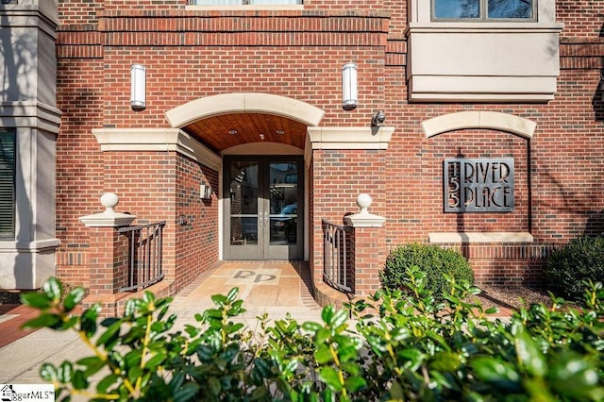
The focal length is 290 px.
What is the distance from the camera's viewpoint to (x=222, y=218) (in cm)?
705

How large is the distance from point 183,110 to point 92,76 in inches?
72.6

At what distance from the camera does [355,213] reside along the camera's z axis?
14.5ft

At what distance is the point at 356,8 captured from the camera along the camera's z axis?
14.9ft

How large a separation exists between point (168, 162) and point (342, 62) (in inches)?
122

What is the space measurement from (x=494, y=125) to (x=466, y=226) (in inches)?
71.3

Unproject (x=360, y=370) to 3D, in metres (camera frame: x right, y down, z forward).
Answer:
(0.25, 0.71, 1.22)

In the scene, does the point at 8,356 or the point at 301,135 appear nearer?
the point at 8,356

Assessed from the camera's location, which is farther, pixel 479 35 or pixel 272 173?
pixel 272 173

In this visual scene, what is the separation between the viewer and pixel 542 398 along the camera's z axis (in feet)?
1.86

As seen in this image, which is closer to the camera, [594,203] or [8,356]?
[8,356]

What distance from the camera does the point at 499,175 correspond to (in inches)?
198

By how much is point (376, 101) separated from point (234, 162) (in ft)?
12.9

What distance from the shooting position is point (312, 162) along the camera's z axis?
187 inches

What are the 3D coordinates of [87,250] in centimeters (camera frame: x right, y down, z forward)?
(-358, 83, 484)

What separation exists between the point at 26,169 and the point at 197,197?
97.9 inches

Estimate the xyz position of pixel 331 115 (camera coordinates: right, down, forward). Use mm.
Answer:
(460, -1320, 4488)

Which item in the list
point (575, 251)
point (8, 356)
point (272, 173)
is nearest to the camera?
point (8, 356)

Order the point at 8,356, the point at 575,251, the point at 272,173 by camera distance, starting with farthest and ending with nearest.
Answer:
the point at 272,173 → the point at 575,251 → the point at 8,356

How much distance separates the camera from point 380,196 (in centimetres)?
448

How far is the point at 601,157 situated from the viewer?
5.05 meters

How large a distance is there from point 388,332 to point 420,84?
4.61m

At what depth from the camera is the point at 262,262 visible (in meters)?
6.78
